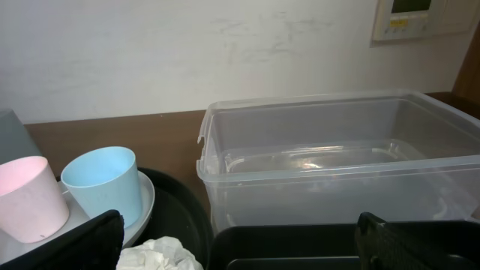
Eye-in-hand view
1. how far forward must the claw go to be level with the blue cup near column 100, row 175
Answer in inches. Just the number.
7.0
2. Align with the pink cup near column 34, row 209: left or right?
left
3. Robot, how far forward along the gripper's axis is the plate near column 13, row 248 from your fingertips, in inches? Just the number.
5.1
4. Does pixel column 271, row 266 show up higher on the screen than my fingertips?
no
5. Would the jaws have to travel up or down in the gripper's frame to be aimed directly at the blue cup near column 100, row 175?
down
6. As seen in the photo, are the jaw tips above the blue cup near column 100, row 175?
no
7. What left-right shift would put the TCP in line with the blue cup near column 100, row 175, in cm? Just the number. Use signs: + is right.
-17.1
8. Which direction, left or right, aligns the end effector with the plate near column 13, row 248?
left
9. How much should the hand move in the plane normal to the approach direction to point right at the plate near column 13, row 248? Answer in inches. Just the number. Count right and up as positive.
[-10.4, -6.6]
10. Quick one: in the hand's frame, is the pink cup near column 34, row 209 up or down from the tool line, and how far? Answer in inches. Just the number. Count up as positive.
-4.6
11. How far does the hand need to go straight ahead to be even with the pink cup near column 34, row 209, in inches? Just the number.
5.4
